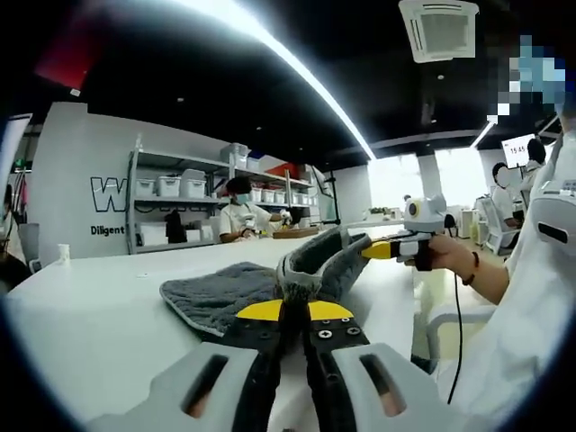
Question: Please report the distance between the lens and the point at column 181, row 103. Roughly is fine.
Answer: I'd estimate 201 cm.

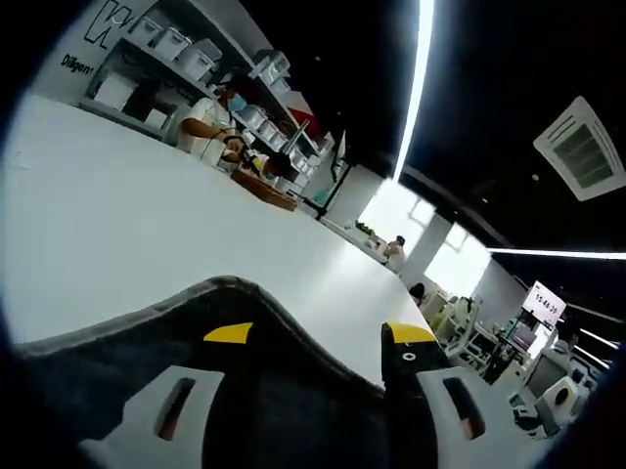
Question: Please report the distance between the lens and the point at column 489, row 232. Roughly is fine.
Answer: I'd estimate 393 cm.

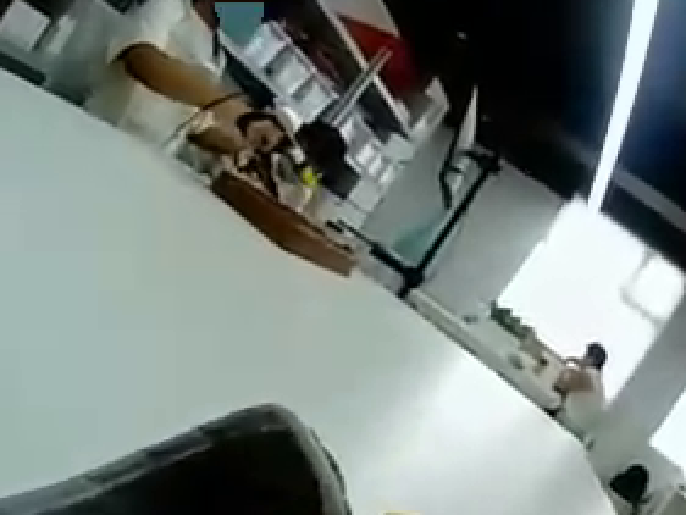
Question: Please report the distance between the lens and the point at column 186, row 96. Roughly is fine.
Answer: I'd estimate 112 cm.

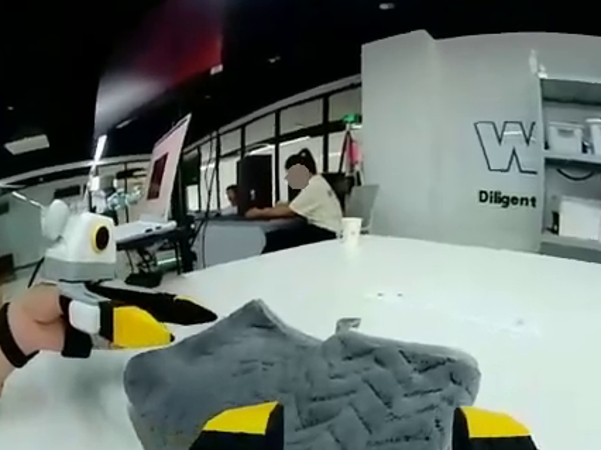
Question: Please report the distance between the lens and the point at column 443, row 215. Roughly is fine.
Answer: I'd estimate 245 cm.

